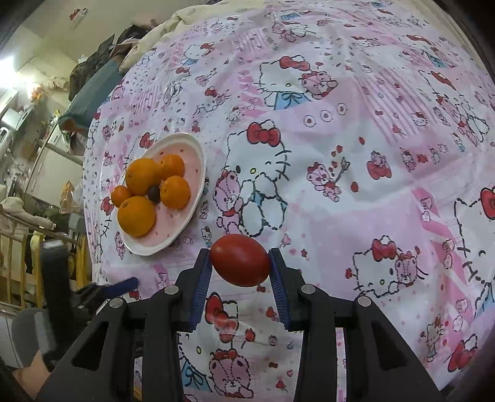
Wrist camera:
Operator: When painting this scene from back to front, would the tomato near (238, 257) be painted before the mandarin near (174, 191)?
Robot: no
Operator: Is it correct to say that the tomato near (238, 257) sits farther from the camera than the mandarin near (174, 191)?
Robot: no
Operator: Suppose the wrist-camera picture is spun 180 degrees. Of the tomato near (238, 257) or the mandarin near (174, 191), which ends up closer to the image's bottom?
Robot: the mandarin
